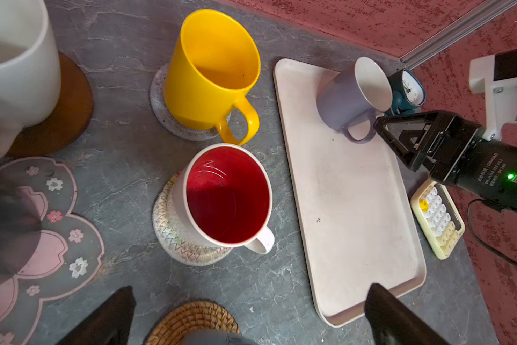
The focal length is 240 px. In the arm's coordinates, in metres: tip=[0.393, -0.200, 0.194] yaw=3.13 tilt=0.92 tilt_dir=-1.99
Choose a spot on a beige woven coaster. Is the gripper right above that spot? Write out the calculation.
Beige woven coaster: pixel (200, 314)
Spot straight below the gripper: (167, 275)
Gap right in the picture ≈ 0.036 m
Gap up in the picture ≈ -0.036 m
Picture right, in the arm's axes = (cos(yaw), sin(yaw)) = (cos(3.13), sin(3.13)) = (-1.000, 0.012)
Picture up, in the arm's axes = (-sin(yaw), cos(yaw)) = (-0.012, -1.000)
Move = gap right · picture right + gap up · picture up = 0.036 · (-1.000, 0.012) + (-0.036) · (-0.012, -1.000) = (-0.036, 0.036) m
Goal = tip + move = (0.393, -0.200) + (-0.036, 0.036) = (0.357, -0.164) m
Distance to move = √((-0.036)² + 0.036²) = 0.051 m
Lined up (within 0.02 m)? 0.051 ≥ 0.02, so no
